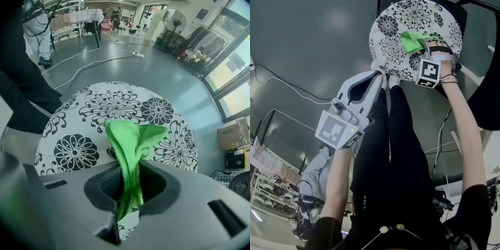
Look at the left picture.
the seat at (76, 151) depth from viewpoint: 0.126 m
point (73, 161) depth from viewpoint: 0.118 m
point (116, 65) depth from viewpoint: 0.844 m
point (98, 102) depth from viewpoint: 0.162 m
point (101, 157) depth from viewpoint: 0.134 m
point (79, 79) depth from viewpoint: 0.696 m
